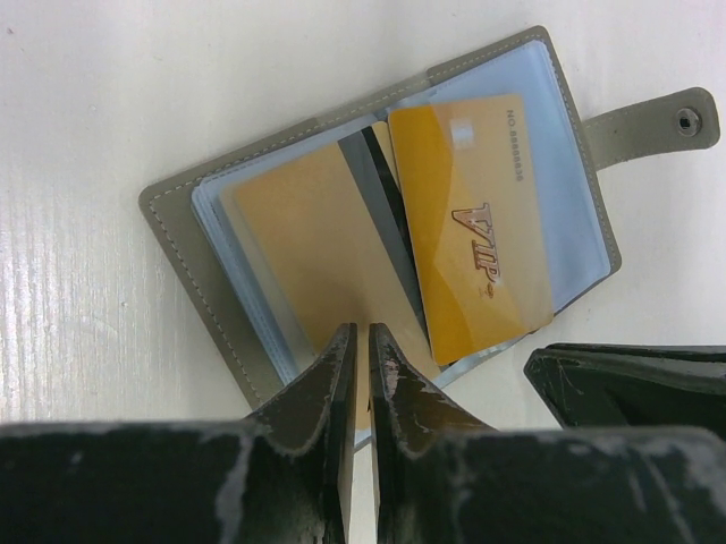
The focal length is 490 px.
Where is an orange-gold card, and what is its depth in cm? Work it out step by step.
Location: (462, 152)
Opposite edges: (453, 102), (497, 344)
Apparent size = sqrt((497 - 453)**2 + (344 - 102)**2) = 246 px
Real size ~ 8.6 cm
Depth = focal length * real size / apparent size = 490 * 8.6 / 246 = 17.1 cm
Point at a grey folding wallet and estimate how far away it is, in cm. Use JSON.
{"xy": [669, 124], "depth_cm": 17.2}
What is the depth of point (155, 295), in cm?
13.8
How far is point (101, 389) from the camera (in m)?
0.134
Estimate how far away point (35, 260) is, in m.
0.126
